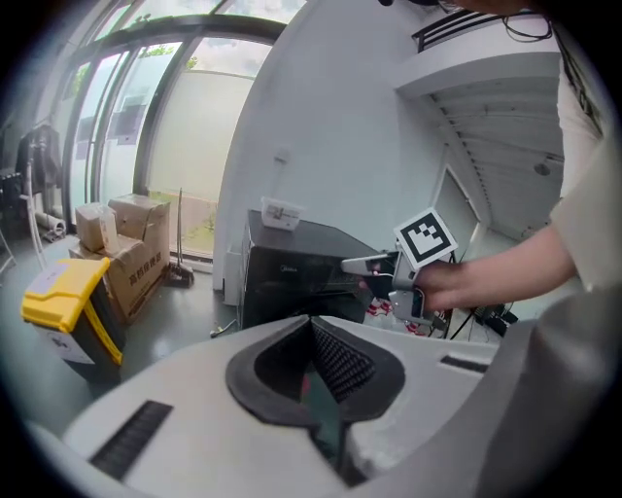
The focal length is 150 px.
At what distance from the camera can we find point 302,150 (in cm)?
100.5

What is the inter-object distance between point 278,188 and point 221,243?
638 mm

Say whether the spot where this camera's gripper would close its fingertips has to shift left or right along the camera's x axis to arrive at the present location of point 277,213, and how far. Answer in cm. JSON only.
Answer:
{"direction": "left", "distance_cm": 12.2}

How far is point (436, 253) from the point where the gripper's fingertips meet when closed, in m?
0.161

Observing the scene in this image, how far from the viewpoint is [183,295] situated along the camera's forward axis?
100.1 cm

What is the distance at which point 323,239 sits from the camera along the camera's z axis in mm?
585

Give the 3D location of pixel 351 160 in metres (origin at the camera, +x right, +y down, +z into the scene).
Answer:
(0.365, -0.723, 1.138)

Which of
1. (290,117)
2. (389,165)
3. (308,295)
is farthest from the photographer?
(389,165)

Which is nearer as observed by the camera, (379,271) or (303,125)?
(379,271)

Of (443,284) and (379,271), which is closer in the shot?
(443,284)

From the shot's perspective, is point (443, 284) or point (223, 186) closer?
point (443, 284)

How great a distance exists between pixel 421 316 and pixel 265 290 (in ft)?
1.207

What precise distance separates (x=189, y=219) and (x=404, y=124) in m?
2.413

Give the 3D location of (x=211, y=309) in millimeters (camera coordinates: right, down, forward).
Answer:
(-787, 526, 1003)

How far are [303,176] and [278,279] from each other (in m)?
0.933

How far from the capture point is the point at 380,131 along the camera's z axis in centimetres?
109.5

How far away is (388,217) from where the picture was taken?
4.908 feet

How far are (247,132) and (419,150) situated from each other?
5.911 feet

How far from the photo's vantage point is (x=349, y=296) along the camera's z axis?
21.64 inches

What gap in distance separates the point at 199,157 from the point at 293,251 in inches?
54.53

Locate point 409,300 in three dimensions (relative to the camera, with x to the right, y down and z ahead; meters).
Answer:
(0.146, 0.080, 0.181)

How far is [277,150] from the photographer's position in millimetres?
957

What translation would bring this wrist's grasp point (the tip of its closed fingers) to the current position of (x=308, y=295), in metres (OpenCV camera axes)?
(-0.009, 0.111, 0.355)

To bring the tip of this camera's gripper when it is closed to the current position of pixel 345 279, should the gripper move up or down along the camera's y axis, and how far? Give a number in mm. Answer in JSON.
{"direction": "down", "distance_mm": 69}

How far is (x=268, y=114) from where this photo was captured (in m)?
0.830

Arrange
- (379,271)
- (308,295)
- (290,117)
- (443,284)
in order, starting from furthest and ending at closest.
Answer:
1. (290,117)
2. (308,295)
3. (379,271)
4. (443,284)

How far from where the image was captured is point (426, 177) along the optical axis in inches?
57.95
